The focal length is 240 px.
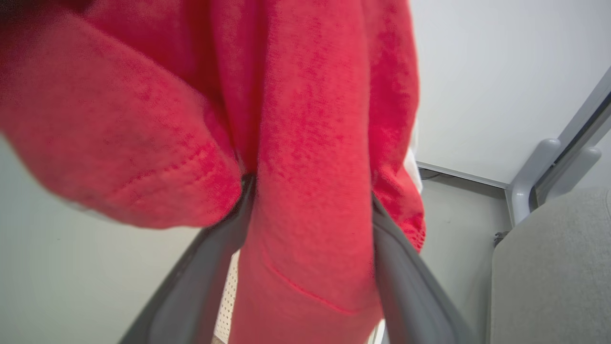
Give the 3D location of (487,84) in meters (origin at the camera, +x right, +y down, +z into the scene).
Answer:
(0.406, -0.190, 0.497)

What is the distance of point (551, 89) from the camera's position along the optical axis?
44.6cm

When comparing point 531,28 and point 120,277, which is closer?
point 531,28

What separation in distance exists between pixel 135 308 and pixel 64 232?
1.349ft

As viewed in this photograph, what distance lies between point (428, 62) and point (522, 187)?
0.418m

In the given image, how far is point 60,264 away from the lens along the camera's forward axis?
0.607 m

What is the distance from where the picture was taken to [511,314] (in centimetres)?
31.4

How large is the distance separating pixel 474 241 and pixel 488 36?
48.1cm

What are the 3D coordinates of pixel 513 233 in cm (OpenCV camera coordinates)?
(38.2, 11.3, 40.5)

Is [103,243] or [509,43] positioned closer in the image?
[509,43]

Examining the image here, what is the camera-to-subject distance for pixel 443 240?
1.958 feet

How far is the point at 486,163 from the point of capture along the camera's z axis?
0.609 m

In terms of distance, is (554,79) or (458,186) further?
(458,186)

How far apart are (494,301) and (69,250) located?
3.372ft

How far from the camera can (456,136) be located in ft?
1.978

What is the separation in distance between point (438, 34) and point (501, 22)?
0.110 meters

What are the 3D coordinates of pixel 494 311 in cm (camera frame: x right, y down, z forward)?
(31.2, 22.8, 36.0)

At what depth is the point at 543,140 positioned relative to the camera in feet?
1.671

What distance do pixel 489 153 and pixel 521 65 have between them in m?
0.223

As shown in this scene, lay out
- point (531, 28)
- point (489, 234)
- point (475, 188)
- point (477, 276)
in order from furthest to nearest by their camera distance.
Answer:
point (475, 188), point (489, 234), point (477, 276), point (531, 28)

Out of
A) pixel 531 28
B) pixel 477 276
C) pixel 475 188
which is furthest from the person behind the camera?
pixel 475 188

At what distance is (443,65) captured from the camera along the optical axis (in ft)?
1.685

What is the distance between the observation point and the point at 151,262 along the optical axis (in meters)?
0.595
